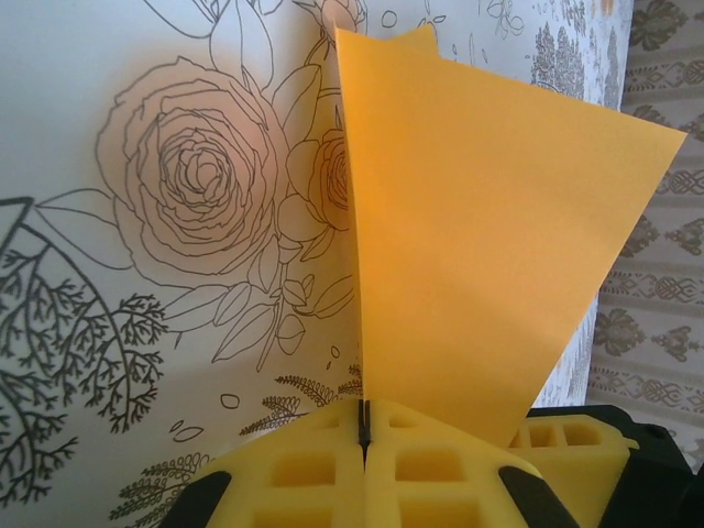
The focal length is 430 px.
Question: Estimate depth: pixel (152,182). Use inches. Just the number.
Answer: 2.8

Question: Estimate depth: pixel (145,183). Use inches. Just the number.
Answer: 2.8

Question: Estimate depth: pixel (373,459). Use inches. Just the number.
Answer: 2.6

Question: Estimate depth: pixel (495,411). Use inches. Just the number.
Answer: 4.9

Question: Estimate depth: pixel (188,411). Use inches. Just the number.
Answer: 3.2

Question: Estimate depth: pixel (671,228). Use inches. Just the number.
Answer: 21.8

